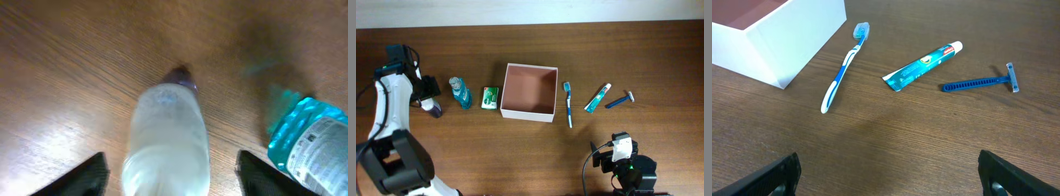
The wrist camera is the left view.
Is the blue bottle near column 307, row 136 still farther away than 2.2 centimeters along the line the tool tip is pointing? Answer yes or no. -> yes
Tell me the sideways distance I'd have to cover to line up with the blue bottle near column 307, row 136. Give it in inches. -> right by 4.6
